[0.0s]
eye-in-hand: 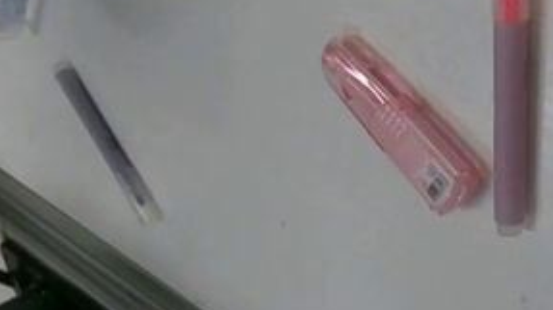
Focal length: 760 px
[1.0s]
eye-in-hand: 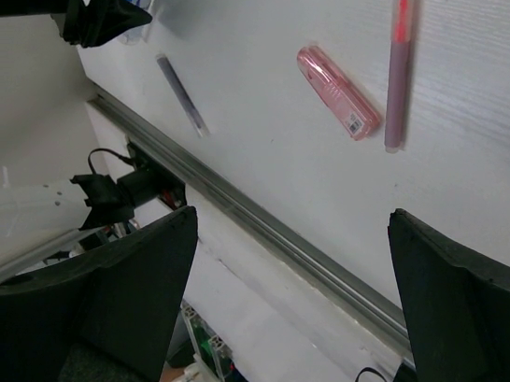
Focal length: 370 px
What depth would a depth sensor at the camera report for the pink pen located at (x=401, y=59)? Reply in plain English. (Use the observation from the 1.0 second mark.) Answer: About 23.1 centimetres from the camera.
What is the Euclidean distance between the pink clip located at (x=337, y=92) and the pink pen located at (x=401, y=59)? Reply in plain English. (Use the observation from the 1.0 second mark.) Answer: ~6.0 centimetres
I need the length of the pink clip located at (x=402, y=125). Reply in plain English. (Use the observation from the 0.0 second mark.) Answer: Probably 8.6 centimetres.
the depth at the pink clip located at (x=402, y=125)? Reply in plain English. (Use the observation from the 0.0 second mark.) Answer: That's 29.5 centimetres.
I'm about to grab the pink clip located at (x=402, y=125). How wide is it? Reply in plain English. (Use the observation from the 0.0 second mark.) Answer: I'd put it at 2.6 centimetres.
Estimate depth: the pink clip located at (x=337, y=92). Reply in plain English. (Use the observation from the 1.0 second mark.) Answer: Its depth is about 27.7 centimetres.
